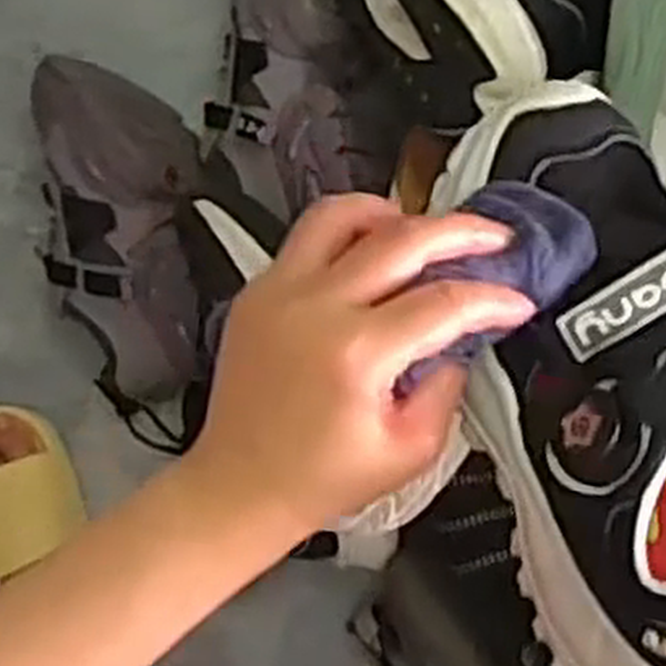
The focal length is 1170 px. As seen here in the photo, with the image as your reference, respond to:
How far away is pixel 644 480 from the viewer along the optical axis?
37.2cm

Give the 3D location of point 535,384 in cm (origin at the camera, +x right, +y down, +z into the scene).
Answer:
(7.0, 1.8, 41.0)

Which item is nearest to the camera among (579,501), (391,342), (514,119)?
(391,342)

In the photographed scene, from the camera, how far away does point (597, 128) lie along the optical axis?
1.429ft

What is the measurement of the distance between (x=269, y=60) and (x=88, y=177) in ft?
0.46

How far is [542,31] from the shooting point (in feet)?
2.22

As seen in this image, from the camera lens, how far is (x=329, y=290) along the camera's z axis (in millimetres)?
373

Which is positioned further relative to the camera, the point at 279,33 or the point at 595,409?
the point at 279,33

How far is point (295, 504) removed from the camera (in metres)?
0.38

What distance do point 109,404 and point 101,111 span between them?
0.666ft

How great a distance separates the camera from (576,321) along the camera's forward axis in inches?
15.96

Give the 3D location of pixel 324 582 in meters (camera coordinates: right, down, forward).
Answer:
(-0.006, 0.176, 0.815)

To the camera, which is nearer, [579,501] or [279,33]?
[579,501]

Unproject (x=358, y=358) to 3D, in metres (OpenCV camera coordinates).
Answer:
(0.008, 0.008, 0.356)

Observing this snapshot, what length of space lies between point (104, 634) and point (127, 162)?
0.44m

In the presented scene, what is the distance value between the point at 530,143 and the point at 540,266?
2.25 inches

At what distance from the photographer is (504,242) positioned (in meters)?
0.40

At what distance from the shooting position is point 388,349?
1.182 feet

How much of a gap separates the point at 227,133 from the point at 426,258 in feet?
1.47

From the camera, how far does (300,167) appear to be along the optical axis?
2.488 ft

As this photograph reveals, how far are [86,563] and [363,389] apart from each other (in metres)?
0.11

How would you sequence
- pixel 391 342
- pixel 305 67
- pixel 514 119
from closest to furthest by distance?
pixel 391 342 → pixel 514 119 → pixel 305 67
